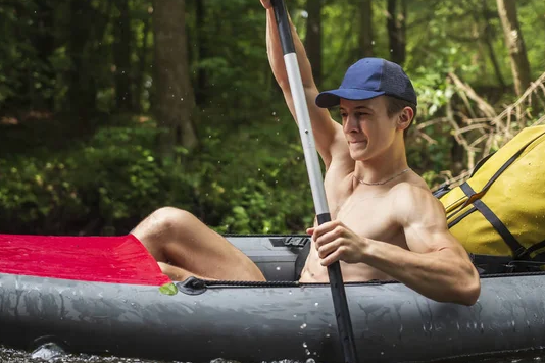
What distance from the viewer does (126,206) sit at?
7.15m

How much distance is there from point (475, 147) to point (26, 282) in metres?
5.95

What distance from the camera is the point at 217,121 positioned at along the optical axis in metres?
9.04

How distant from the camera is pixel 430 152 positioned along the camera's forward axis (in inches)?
338

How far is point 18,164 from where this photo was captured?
751 cm

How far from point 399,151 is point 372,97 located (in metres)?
0.28

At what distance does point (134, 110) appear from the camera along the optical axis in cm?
1021

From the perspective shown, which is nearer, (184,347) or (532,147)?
(184,347)

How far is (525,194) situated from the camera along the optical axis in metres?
3.47

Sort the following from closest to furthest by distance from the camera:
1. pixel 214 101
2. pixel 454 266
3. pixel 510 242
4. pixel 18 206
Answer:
pixel 454 266 → pixel 510 242 → pixel 18 206 → pixel 214 101

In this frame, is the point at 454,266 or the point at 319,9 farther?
the point at 319,9

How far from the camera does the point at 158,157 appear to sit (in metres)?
7.49

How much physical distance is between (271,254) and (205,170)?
3547mm

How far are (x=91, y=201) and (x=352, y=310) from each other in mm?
4652

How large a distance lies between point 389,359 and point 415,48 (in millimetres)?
8714

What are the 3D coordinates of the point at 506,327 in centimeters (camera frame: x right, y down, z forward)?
(92, 58, 320)

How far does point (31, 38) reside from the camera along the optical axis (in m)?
9.08

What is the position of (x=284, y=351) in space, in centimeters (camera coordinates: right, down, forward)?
(4, 61, 294)

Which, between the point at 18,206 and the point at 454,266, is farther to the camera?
the point at 18,206

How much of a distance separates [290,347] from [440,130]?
6290mm

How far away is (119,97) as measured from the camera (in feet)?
34.3

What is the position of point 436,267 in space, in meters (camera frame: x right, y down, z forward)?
(0.56, 0.29, 2.78)

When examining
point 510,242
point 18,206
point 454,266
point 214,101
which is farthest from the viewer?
point 214,101
